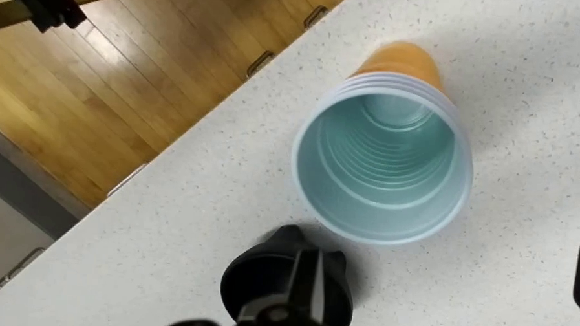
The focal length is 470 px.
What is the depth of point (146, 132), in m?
1.466
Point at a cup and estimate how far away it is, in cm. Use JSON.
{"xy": [383, 173], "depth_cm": 31.0}
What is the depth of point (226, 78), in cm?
131.2
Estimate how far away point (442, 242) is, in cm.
43.5
